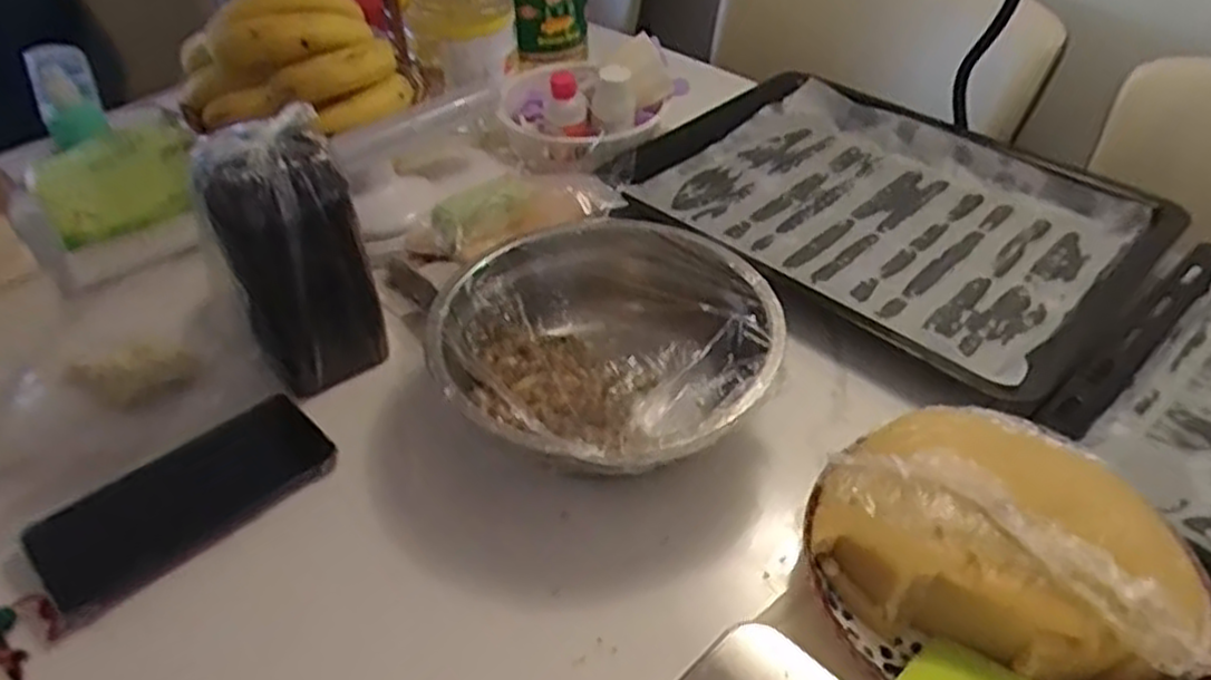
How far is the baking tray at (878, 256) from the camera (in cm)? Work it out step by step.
Edge pixels: (721, 104), (1120, 324)
Actual span ≈ 37.1 cm
Span in the image = √((1120 - 721)² + (324 - 104)²) = 456 px
Focal length ≈ 840 px
Depth = focal length × actual span / span in the image = 840 × 37.1 / 456 = 68.3 cm
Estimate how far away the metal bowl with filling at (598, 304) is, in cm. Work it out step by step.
Edge pixels: (425, 345), (785, 345)
Actual span ≈ 23.0 cm
Span in the image = 785 - 425 = 360 px
Depth = focal length × actual span / span in the image = 840 × 23.0 / 360 = 53.7 cm
